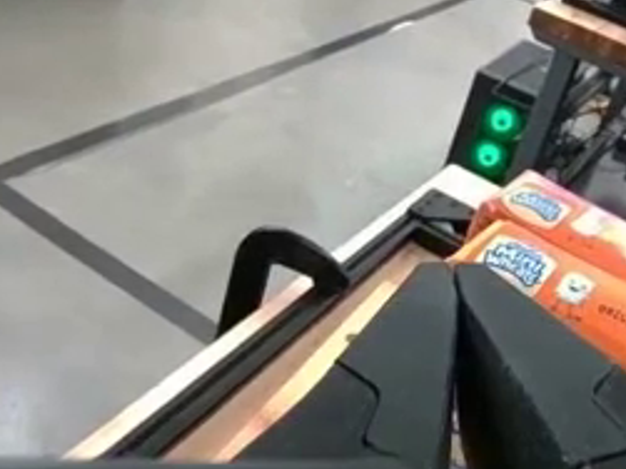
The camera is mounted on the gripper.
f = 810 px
camera to the spot at pixel (66, 125) distance pls 2.43m
How far is the spot at pixel (210, 193) to the spot at pixel (66, 125)? 0.51m
What's the as-the-crow-flies distance from the spot at pixel (230, 175) to the spot at pixel (255, 81)? 0.68m
Which one is closer up, the spot at pixel (290, 245) or the spot at pixel (160, 198)? The spot at pixel (290, 245)
i need the depth for the spot at pixel (210, 193) 2.30m
Need the farther of the spot at pixel (372, 58) and the spot at pixel (230, 175) from the camera. The spot at pixel (372, 58)
From the camera's point of view, is the spot at pixel (255, 81) more than 4m away? Return a boolean. False
